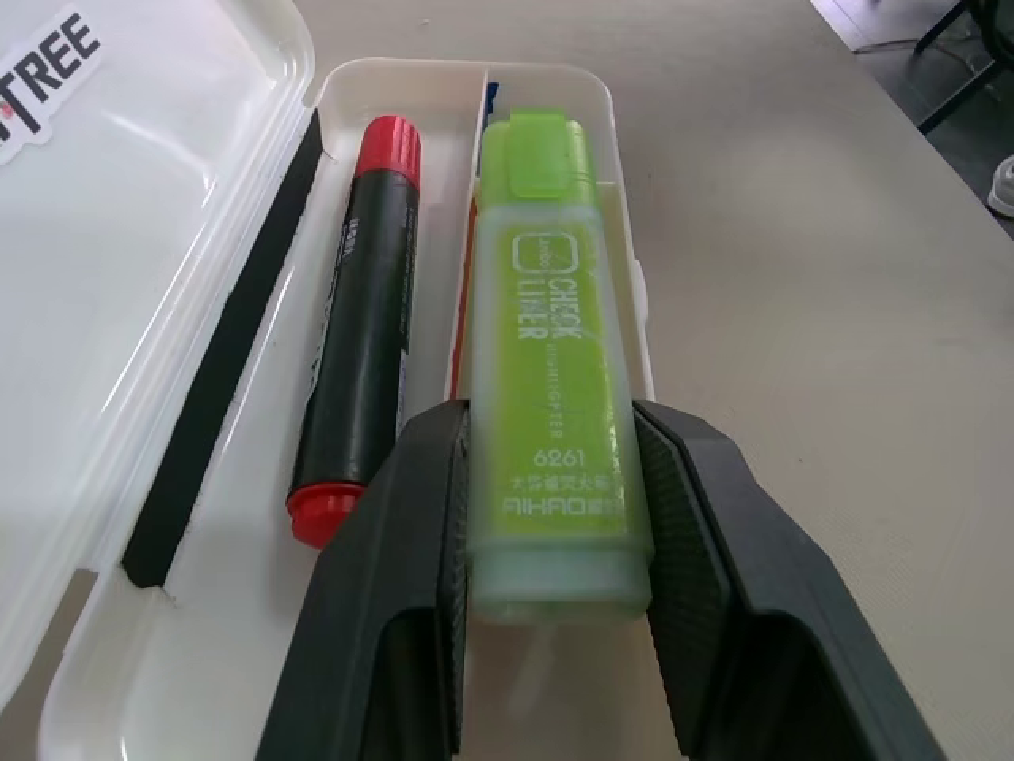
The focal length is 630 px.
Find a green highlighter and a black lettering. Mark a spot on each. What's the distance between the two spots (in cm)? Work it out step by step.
Green highlighter: pixel (561, 547), depth ≈ 7.7 cm
Black lettering: pixel (54, 56), depth ≈ 11.1 cm
Difference in the image plane ≈ 11.8 cm
Depth difference = 11.1 - 7.7 = 3.4 cm
Total distance = sqrt(difference in the image plane^2 + depth difference^2) = sqrt(11.8^2 + 3.4^2) = 12.3 cm
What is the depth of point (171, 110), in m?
0.133
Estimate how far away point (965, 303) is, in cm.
15.5
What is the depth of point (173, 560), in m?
0.107
